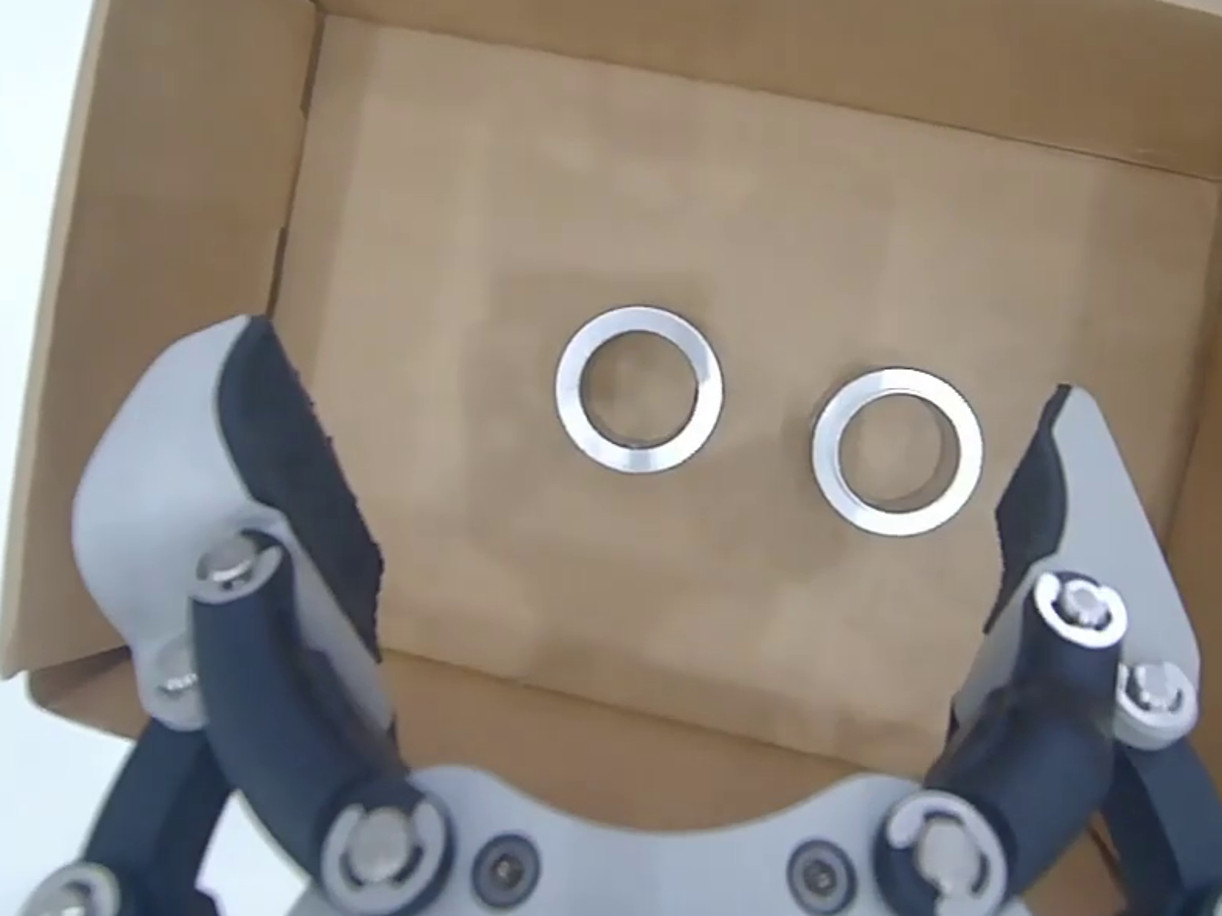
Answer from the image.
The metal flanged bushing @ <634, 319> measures 49 mm across.
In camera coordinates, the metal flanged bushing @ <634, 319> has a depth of 220 mm.
